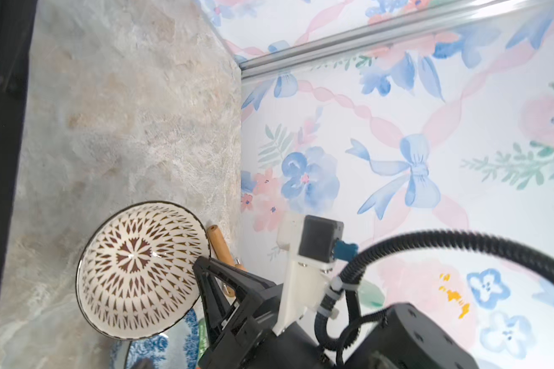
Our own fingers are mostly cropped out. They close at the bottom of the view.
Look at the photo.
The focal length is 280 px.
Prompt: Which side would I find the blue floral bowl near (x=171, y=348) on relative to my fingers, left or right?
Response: left

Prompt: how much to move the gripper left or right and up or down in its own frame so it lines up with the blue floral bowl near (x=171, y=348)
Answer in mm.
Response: left: 116 millimetres; down: 216 millimetres

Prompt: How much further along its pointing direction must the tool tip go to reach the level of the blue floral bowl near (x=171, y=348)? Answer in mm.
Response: 178 millimetres

